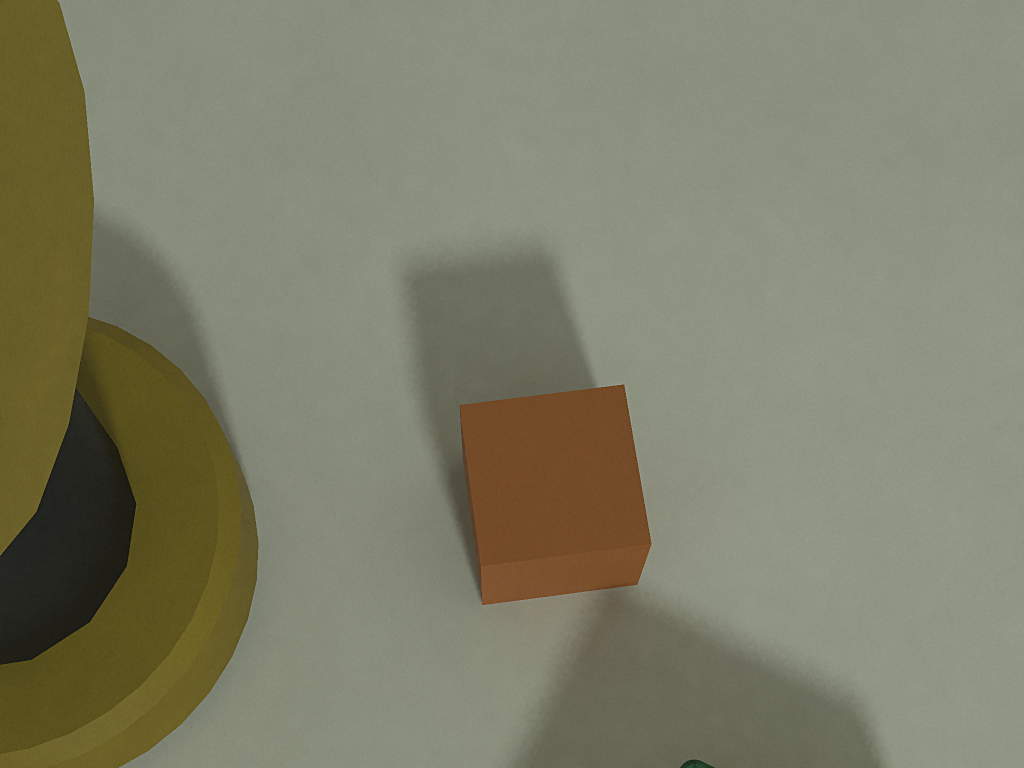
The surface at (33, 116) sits 8 in from the camera.
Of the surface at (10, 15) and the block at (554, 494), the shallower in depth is the surface at (10, 15).
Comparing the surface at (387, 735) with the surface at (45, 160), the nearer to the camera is the surface at (45, 160).
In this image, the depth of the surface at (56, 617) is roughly 12 in.
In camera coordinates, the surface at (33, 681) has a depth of 13 in.
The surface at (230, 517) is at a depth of 13 in.
